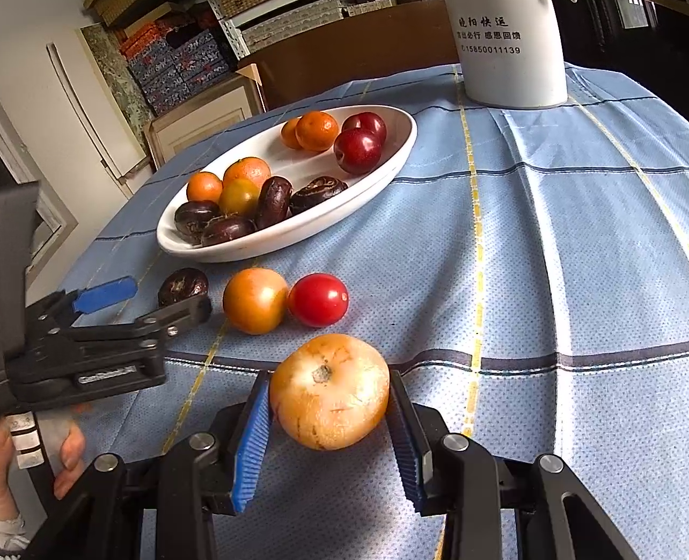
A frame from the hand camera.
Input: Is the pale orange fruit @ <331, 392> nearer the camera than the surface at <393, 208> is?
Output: yes
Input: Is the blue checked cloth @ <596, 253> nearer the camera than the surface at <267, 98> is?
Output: yes
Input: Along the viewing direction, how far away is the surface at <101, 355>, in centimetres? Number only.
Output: 11.3
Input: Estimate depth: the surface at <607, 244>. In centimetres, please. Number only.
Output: 14.9
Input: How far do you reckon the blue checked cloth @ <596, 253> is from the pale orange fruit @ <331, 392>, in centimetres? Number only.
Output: 16.5
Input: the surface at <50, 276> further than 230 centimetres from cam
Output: no
